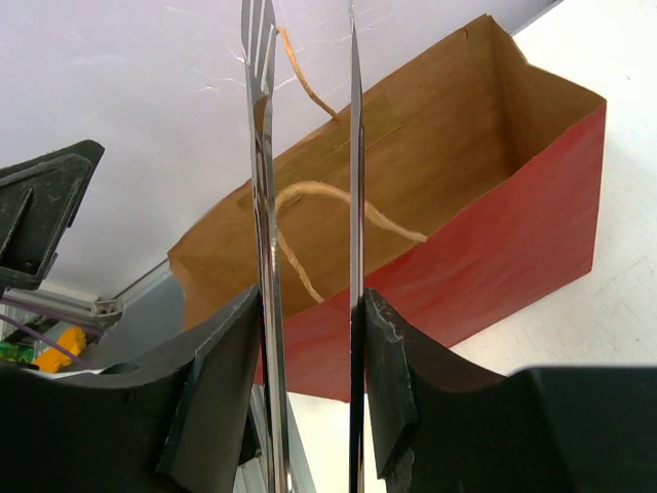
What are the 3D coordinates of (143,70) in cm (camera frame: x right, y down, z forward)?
(-23.0, -22.5, 49.3)

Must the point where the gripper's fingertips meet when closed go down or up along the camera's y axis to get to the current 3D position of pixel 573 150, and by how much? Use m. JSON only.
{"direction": "up", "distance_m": 0.075}

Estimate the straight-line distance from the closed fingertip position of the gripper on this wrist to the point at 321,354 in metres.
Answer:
0.193

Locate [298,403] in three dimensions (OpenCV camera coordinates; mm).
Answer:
(-40, 199, 530)

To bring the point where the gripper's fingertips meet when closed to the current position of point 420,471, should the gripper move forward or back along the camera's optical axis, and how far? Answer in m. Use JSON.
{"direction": "back", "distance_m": 0.083}

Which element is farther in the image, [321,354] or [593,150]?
[321,354]

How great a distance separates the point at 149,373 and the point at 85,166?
22.9 cm

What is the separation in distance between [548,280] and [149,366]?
40.2 centimetres

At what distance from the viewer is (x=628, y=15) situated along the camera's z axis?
1.668 ft

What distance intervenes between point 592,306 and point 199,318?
15.37 inches

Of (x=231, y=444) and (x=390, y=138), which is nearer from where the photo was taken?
(x=231, y=444)

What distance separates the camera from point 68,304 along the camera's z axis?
73.6cm

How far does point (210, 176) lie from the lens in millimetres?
651

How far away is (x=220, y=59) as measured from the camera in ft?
1.679

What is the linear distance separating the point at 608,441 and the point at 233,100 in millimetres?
599

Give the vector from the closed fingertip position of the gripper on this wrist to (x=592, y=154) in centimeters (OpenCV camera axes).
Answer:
(16.5, -7.5, 8.9)

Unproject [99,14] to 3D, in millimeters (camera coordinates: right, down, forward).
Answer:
(-253, -261, 437)

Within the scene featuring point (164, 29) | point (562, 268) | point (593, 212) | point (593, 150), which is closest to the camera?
point (593, 150)

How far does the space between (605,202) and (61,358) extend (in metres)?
0.896

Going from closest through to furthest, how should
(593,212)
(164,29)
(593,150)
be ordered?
(593,150) < (593,212) < (164,29)

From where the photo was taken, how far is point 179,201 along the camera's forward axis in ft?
2.203

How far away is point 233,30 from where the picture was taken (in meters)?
0.491

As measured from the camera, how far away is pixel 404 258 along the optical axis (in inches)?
9.59

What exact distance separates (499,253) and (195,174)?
497mm

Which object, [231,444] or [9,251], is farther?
[9,251]

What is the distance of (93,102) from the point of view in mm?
503

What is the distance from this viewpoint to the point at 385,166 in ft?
1.200
